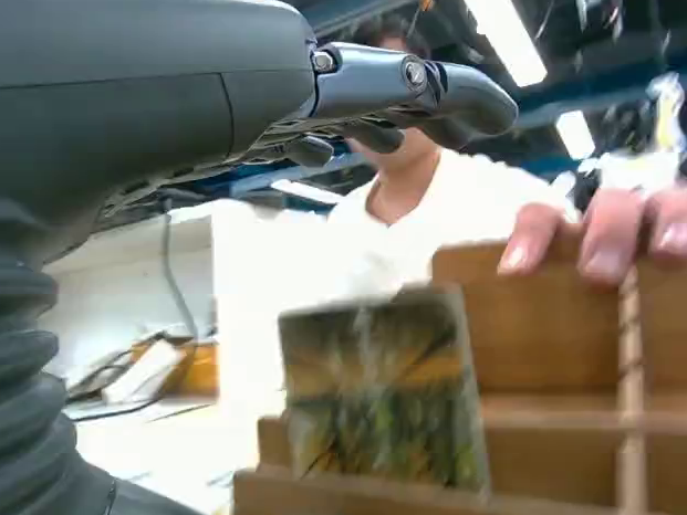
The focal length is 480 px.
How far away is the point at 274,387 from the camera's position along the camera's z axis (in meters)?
0.638

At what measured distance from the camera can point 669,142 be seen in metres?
1.717

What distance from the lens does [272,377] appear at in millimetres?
636

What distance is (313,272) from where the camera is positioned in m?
0.727

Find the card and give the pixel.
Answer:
(385,392)

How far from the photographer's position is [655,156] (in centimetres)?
173.0
